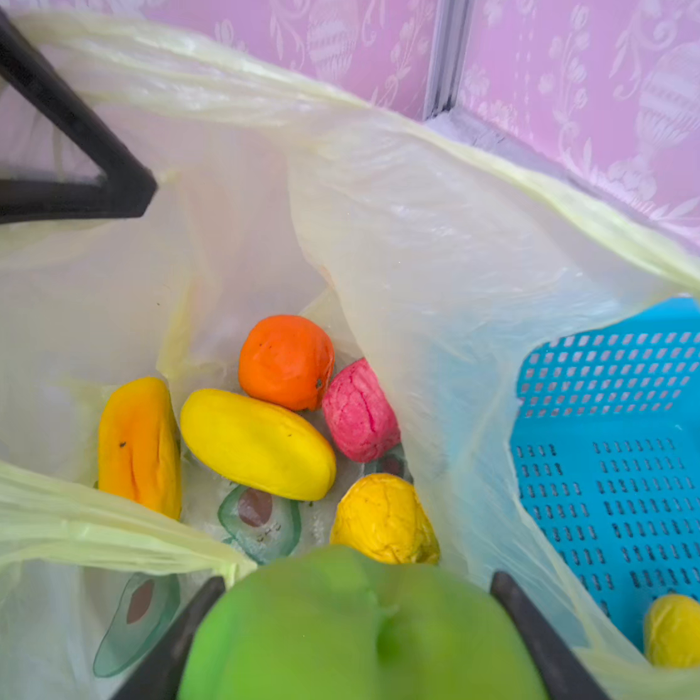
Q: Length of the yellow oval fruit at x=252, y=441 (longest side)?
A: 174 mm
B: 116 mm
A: B
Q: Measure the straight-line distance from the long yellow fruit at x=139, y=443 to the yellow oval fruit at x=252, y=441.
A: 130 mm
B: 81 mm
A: B
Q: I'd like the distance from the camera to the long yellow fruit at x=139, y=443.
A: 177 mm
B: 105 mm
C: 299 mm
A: C
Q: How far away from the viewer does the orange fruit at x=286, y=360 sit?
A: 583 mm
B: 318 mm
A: B
